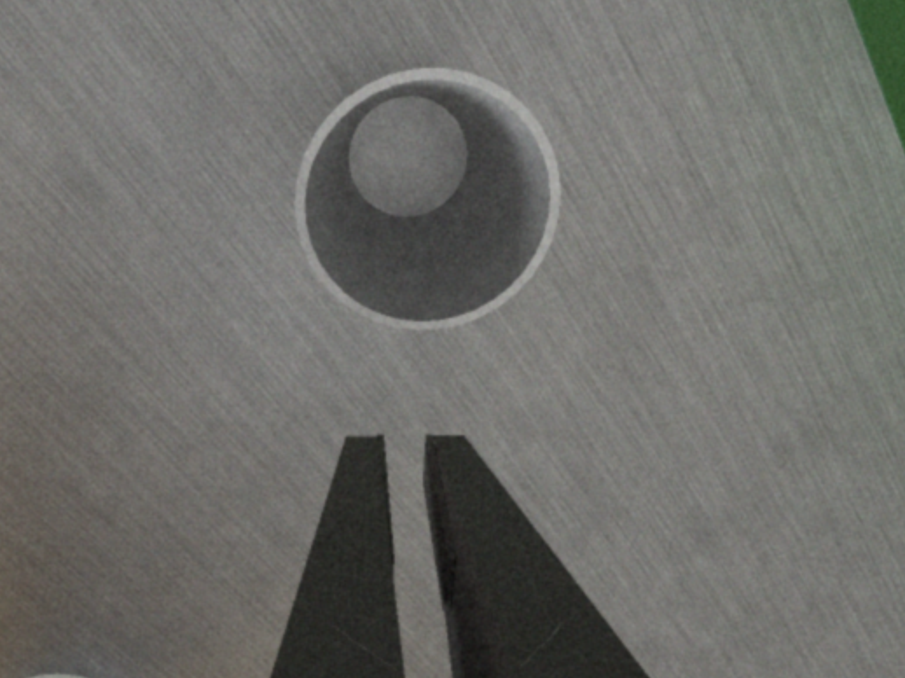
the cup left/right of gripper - Right
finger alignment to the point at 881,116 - Right 215 mm / up 27 mm
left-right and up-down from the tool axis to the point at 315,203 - Left 20 mm / up 12 mm
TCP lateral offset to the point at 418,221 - Right 21 mm
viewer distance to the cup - 288 mm
